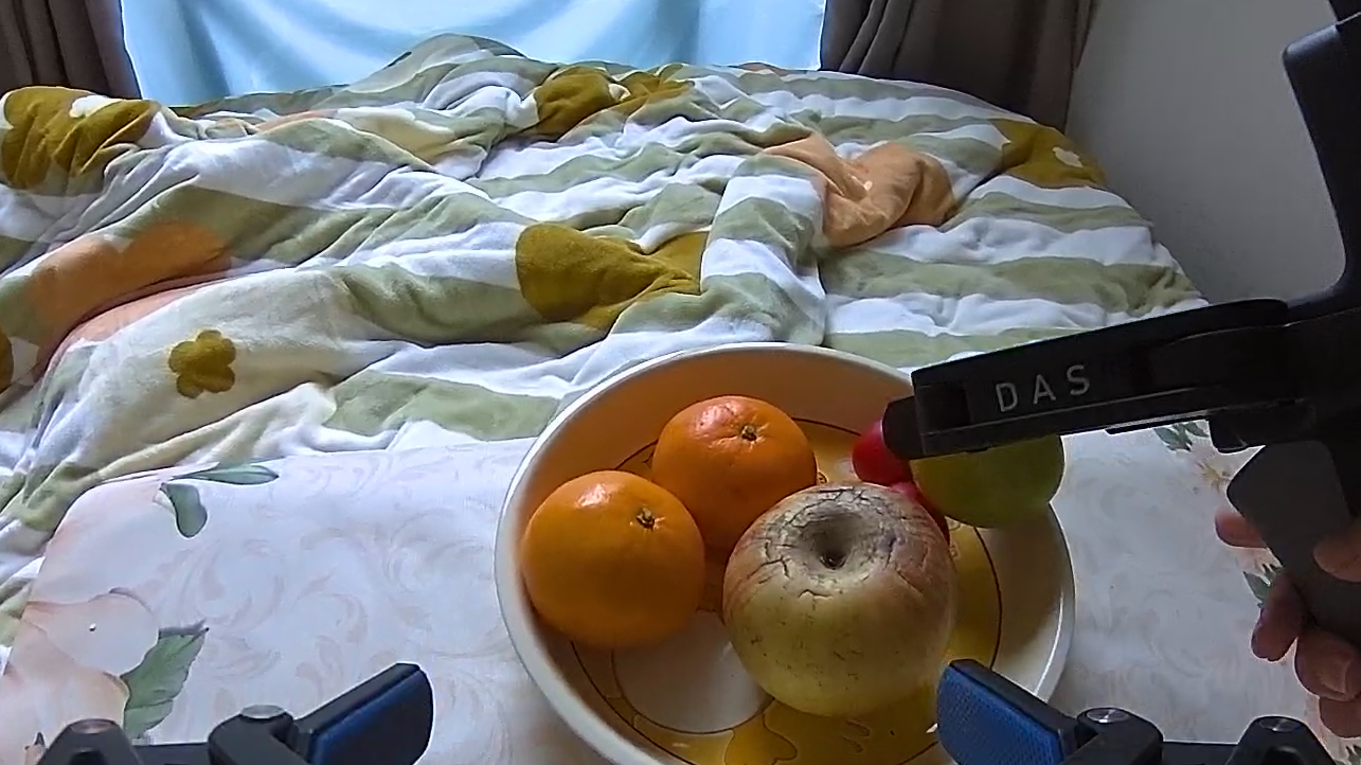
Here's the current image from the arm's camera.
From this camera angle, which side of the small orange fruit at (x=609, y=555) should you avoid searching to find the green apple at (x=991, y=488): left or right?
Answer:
left
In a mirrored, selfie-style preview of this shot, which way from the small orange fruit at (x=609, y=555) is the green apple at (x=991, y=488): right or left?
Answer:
left
